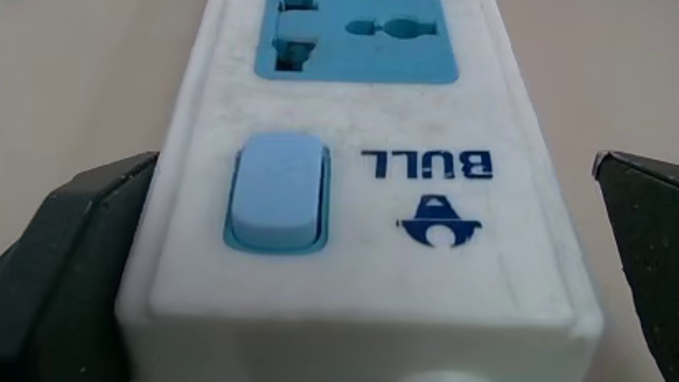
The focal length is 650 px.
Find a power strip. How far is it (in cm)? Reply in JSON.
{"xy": [358, 269], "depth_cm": 7.4}
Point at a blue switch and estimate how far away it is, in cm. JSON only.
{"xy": [277, 206], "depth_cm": 7.8}
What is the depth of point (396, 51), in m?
0.11
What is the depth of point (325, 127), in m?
0.09
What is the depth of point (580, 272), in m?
0.07
